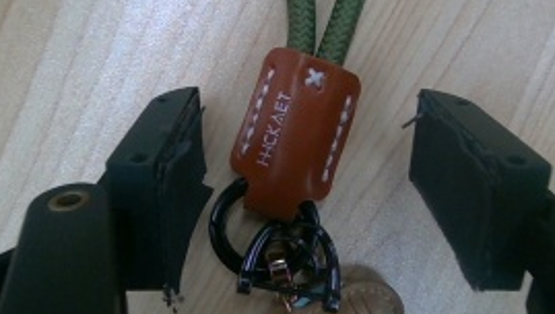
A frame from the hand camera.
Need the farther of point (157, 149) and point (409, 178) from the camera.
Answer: Point (409, 178).
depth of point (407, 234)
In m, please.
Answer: About 0.124 m.
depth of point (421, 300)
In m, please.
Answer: About 0.126 m.
